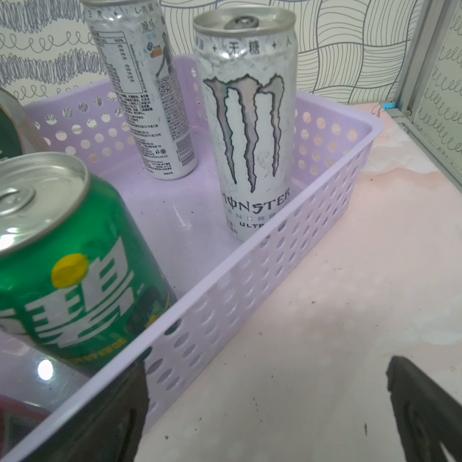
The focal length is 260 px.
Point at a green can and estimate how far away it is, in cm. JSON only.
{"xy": [29, 241], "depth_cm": 8.5}
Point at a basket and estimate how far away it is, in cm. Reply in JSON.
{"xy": [224, 273], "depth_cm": 11.5}
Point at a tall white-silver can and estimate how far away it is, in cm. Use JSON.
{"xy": [244, 37], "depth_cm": 12.0}
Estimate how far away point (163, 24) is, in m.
0.206
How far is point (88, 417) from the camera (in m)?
0.069
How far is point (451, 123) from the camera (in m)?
0.369
